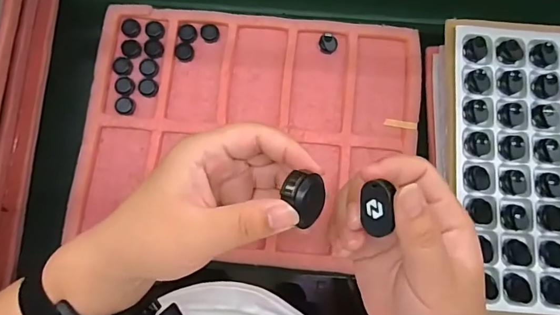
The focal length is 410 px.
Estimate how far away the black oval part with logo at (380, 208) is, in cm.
21.5
